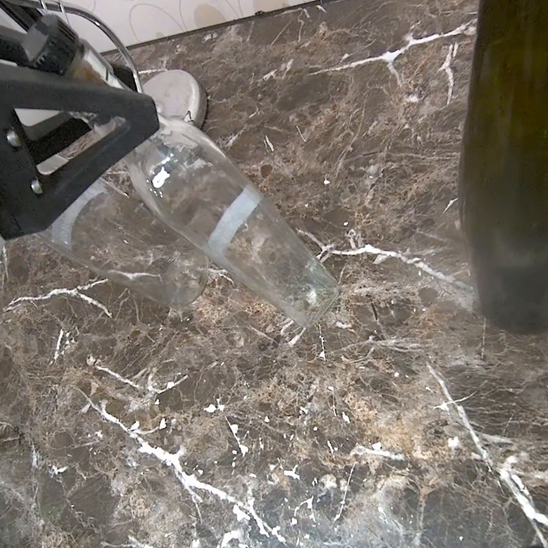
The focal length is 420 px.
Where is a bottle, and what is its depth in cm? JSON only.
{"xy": [180, 177], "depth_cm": 23.5}
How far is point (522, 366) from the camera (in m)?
0.317
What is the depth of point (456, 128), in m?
0.397
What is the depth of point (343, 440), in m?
0.358
